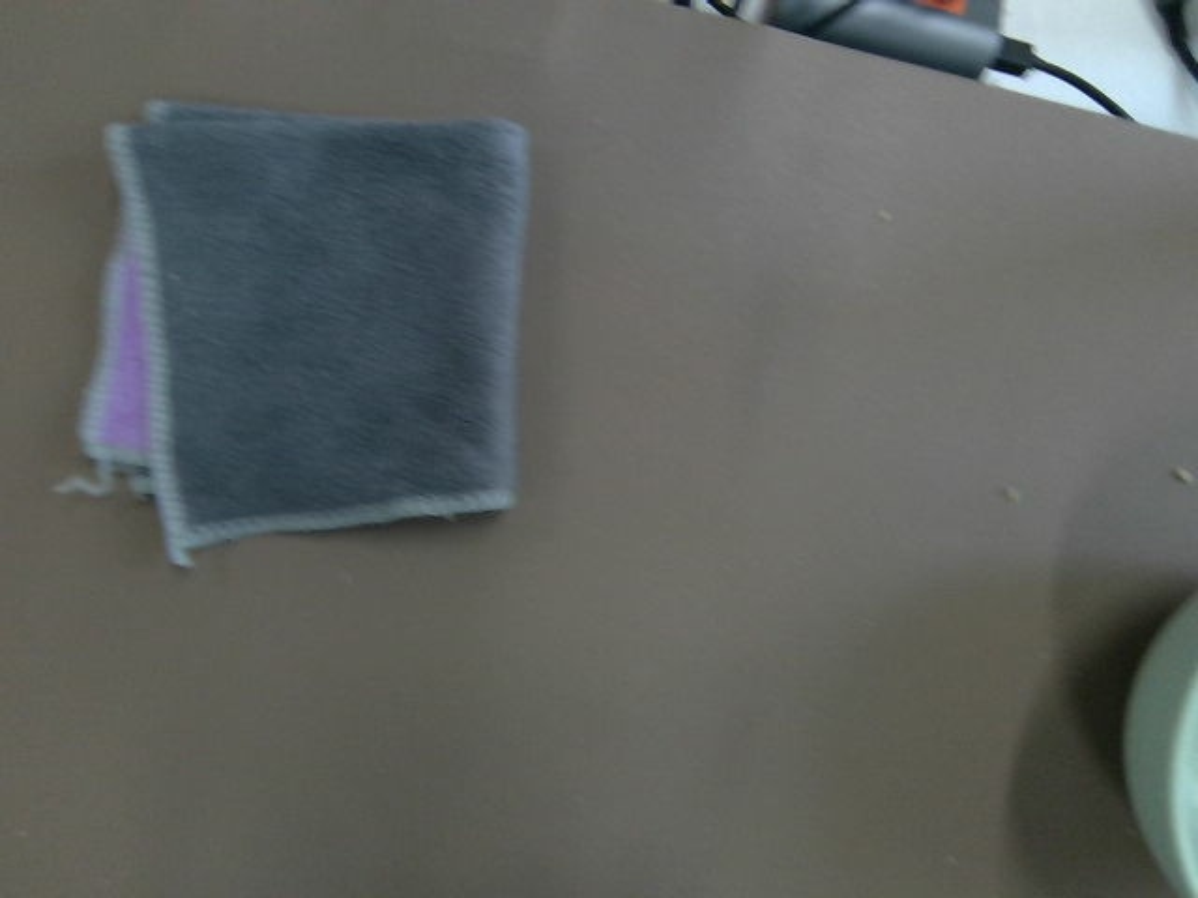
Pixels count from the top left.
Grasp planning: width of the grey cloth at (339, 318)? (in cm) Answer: 12.9 cm
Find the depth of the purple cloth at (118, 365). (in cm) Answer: 26.8 cm
